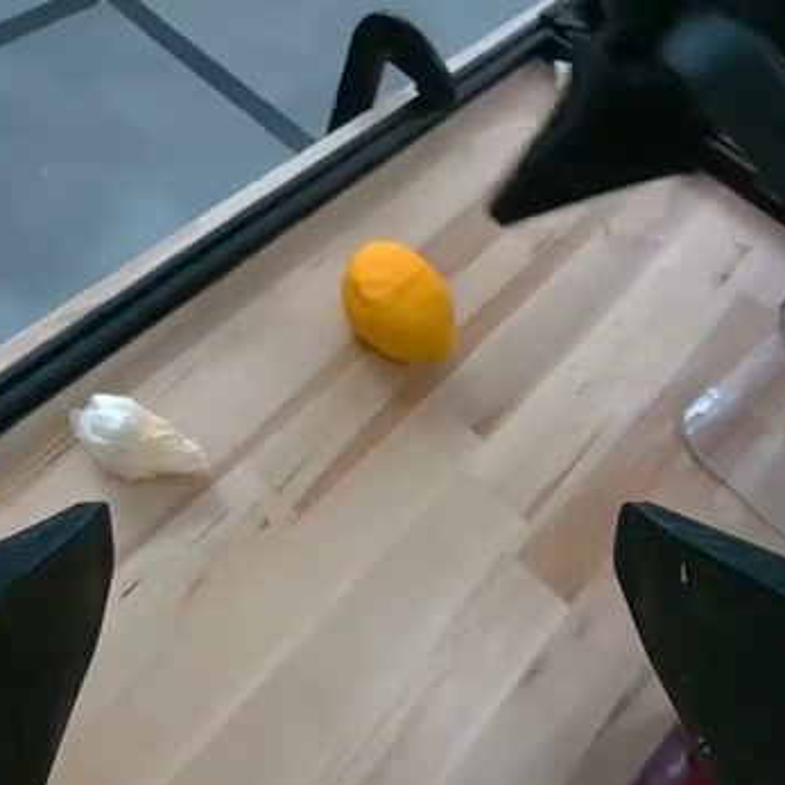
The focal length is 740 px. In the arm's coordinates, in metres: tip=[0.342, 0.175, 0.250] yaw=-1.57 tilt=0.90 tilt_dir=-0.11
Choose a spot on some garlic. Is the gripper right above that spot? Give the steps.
Garlic: at (139, 437)
Going straight down, the gripper lands at: (256, 750)
Gap right in the picture ~ -0.065 m
Gap up in the picture ~ 0.135 m
Picture right, in the arm's axes = (cos(yaw), sin(yaw)) = (cos(-1.57), sin(-1.57)) = (0.001, -1.000)
Picture up, in the arm's axes = (-sin(yaw), cos(yaw)) = (1.000, 0.001)
Move = gap right * picture right + gap up * picture up = -0.065 * (0.001, -1.000) + 0.135 * (1.000, 0.001) = (0.135, 0.065) m
Goal = tip + move = (0.342, 0.175) + (0.135, 0.065) = (0.477, 0.240) m
Length of the move = sqrt(0.135**2 + 0.065**2) = 0.150 m
Lined up (within 0.02 m)? 0.150 >= 0.02, so no
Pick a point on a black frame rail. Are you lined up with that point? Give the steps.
Black frame rail: at (261, 211)
Going straight down, the gripper lands at: (256, 750)
Gap right in the picture ~ -0.010 m
Gap up in the picture ~ 0.306 m
Picture right, in the arm's axes = (cos(yaw), sin(yaw)) = (cos(-1.57), sin(-1.57)) = (0.001, -1.000)
Picture up, in the arm's axes = (-sin(yaw), cos(yaw)) = (1.000, 0.001)
Move = gap right * picture right + gap up * picture up = -0.010 * (0.001, -1.000) + 0.306 * (1.000, 0.001) = (0.306, 0.010) m
Goal = tip + move = (0.342, 0.175) + (0.306, 0.010) = (0.648, 0.185) m
Length of the move = sqrt(0.306**2 + 0.010**2) = 0.306 m
Lined up (within 0.02 m)? 0.306 >= 0.02, so no
